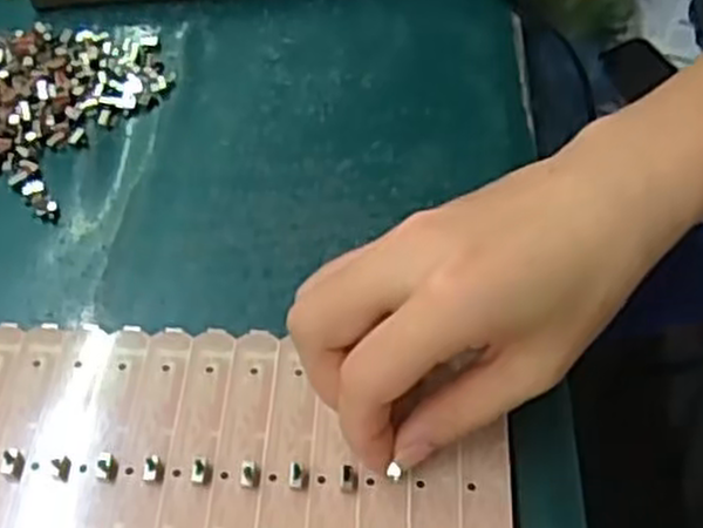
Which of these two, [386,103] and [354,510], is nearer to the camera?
[354,510]

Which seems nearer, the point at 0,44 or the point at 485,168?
the point at 485,168

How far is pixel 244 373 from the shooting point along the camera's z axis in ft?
1.13

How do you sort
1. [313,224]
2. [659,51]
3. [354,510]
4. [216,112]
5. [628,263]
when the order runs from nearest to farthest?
[628,263]
[354,510]
[313,224]
[216,112]
[659,51]

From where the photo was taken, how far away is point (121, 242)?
389 millimetres

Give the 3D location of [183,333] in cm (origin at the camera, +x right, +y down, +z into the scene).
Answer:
(-6.7, 2.7, 35.7)

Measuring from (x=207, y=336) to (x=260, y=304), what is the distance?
0.03 meters

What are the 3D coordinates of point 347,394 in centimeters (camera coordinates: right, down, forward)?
(-0.2, 4.1, 28.5)

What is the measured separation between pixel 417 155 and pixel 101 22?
19.5cm

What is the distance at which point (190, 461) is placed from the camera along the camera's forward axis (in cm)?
32.3

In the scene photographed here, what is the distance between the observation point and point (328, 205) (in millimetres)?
394

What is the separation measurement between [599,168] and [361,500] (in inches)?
5.37

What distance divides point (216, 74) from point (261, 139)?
5.1 cm

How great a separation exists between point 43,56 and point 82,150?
65 millimetres

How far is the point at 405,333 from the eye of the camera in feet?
0.89

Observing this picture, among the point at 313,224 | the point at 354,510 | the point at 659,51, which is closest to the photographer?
the point at 354,510

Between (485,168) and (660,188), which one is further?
(485,168)

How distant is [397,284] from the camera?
0.917 feet

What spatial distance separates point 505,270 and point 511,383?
4.2 centimetres

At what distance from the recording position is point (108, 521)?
31.2cm

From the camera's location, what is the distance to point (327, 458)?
0.32m

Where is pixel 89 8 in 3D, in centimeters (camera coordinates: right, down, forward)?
(-14.1, -13.7, 47.8)

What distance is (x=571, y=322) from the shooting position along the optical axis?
0.915 ft
